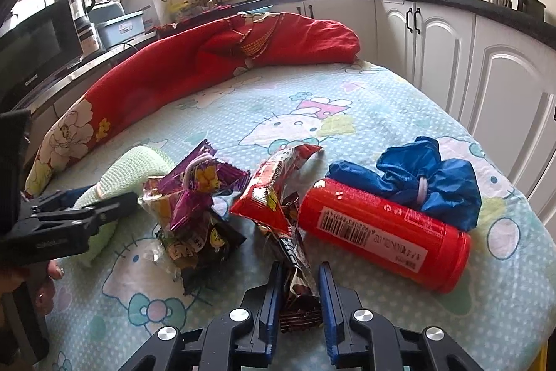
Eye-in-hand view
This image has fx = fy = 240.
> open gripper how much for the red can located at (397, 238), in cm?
3.1 cm
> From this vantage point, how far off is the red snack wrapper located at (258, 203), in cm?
11.3 cm
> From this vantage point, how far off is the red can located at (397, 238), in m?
0.105 m
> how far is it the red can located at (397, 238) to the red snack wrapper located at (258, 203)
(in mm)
69 mm
